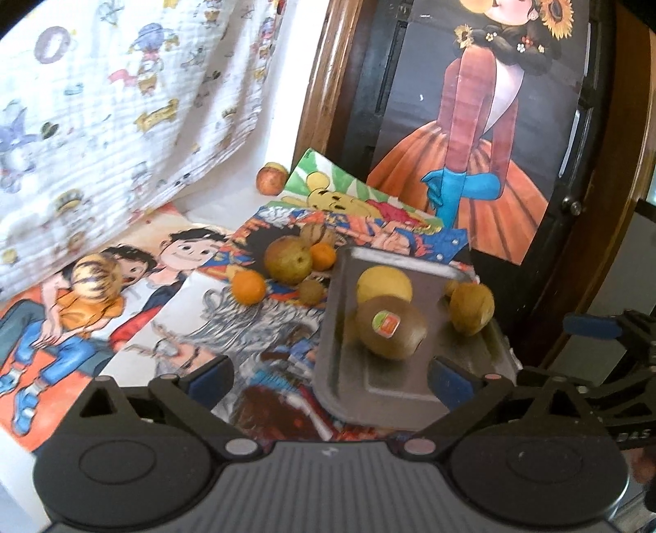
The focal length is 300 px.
The camera depth at the small brown fruit at 311,291 is thirty-one centimetres.
Side to side, the width of the green pear-like fruit at 288,260 is about five centimetres.
Looking at the reddish apple at 270,178 and the striped round fruit at 96,277, the camera sits closer to the striped round fruit.
The real-world distance between the green pear-like fruit at 288,260 and the reddish apple at 270,178 is approximately thirty-five centimetres.
